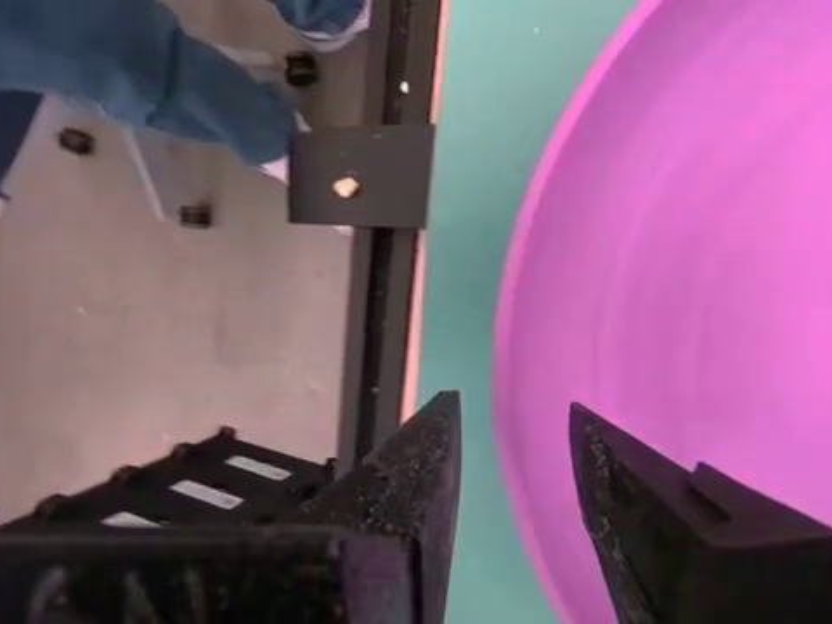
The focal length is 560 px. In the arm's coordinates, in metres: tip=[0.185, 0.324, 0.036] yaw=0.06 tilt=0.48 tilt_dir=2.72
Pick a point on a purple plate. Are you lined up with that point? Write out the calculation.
Purple plate: at (753, 292)
Spot straight below the gripper: (551, 373)
Offset right in the image ≈ 0.043 m
Offset up in the image ≈ 0.020 m
Image right, in the arm's axes = (cos(yaw), sin(yaw)) = (cos(0.06), sin(0.06)) = (0.998, 0.060)
Image up, in the arm's axes = (-sin(yaw), cos(yaw)) = (-0.060, 0.998)
Move = offset right · image right + offset up · image up = 0.043 · (0.998, 0.060) + 0.020 · (-0.060, 0.998) = (0.042, 0.023) m
Goal = tip + move = (0.185, 0.324) + (0.042, 0.023) = (0.227, 0.347) m
Length of the move = √(0.042² + 0.023²) = 0.048 m
Lined up (within 0.02 m)? 0.048 ≥ 0.02, so no
